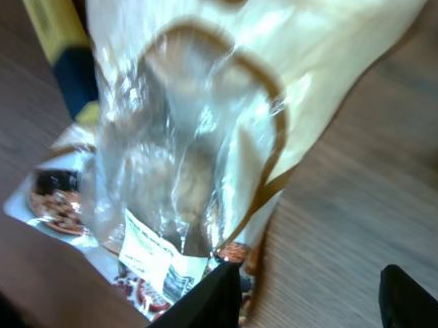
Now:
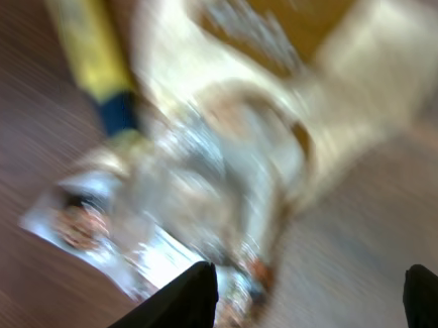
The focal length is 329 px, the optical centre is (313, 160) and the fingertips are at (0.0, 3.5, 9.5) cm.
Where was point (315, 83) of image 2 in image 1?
out of view
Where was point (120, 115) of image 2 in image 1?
[84, 86]
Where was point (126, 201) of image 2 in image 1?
[93, 177]
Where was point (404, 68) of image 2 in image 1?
out of view
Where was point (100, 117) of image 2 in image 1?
[59, 88]
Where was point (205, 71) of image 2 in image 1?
[148, 13]
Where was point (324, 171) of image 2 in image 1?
[298, 108]
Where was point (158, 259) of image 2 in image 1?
[138, 250]
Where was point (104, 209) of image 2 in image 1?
[80, 190]
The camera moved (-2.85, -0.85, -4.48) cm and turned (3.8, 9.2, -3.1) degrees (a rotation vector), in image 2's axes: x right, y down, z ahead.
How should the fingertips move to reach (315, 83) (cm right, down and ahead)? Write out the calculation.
Match in image 1: out of view, so can't triangulate
Estimated depth ≈ 14.3 cm
Right of the camera = (x − centre x) × depth ÷ focal length = (315 − 313) × 14.3 ÷ 329 = 0.1 cm
Down from the camera = (y − centre y) × depth ÷ focal length = (83 − 160) × 14.3 ÷ 329 = -3.3 cm
Offset = (right, down, depth) − fingertips = (0.1, -3.3, 14.3) − (0.0, 3.5, 9.5) = (0.1, -6.8, 4.8) cm
Between the fingers? no
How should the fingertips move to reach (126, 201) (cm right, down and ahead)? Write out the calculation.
Match in image 1: (93, 177)
Lens distortion: small
With the camera's turn undone = (93, 177) rotated by (-3.8, -9.2, 3.1) degrees = (4, 188)
Shift in x = 4 − 126 = -122 px
Pixels from centre = 4 − 313 = -309 px
Depth = (focal length × move right − pixels from centre × move ahead) ÷ shift = (329 × (-2.85) − (-309) × (-4.48)) ÷ (-122) = (-937.65 − 1384.32) ÷ (-122) = -2321.97 ÷ (-122) = 19.0 cm
Right of the camera = (x − centre x) × depth ÷ focal length = (126 − 313) × 19.0 ÷ 329 = -10.8 cm
Down from the camera = (y − centre y) × depth ÷ focal length = (201 − 160) × 19.0 ÷ 329 = 2.4 cm
Offset = (right, down, depth) − fingertips = (-10.8, 2.4, 19.0) − (0.0, 3.5, 9.5) = (-10.8, -1.1, 9.5) cm
Between the fingers? no
